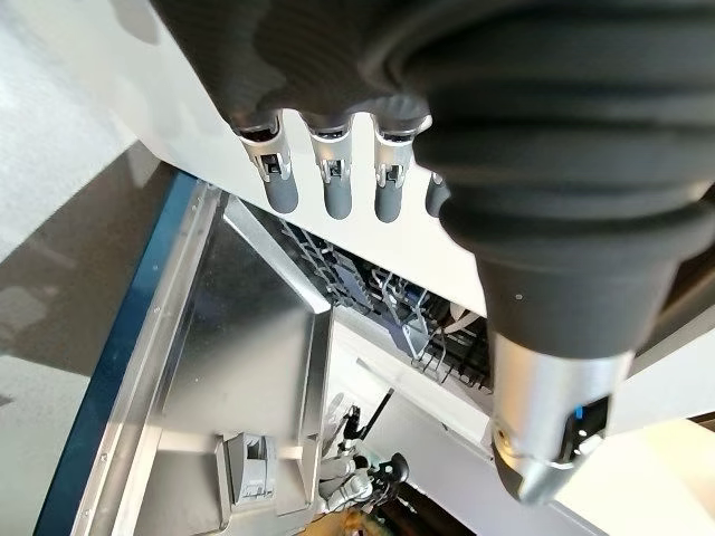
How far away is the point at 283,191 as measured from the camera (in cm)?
16.6

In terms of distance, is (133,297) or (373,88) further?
(133,297)

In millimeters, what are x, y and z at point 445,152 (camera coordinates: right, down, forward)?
(14, -24, 62)

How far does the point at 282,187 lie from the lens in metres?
0.16

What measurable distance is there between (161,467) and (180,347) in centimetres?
11.8

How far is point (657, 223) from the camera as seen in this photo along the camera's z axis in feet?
0.18

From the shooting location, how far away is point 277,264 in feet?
2.02

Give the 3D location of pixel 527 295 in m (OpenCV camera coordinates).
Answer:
(0.031, 0.002, 0.068)

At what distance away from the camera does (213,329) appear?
0.45m

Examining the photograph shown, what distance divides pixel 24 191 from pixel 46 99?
117 mm

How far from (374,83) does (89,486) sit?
361 mm

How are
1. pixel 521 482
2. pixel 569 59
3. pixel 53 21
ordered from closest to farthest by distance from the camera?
pixel 569 59
pixel 521 482
pixel 53 21

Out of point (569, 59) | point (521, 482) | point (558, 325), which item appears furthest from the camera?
point (521, 482)

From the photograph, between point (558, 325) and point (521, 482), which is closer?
point (558, 325)

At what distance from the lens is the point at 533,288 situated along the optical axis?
0.07m

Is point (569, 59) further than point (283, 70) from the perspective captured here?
No

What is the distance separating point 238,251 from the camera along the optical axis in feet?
1.72

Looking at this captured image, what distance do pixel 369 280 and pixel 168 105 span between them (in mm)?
329

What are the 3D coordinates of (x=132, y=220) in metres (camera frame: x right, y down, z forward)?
(-0.361, -0.104, 0.545)

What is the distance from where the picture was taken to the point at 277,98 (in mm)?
87

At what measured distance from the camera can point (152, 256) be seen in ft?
1.34
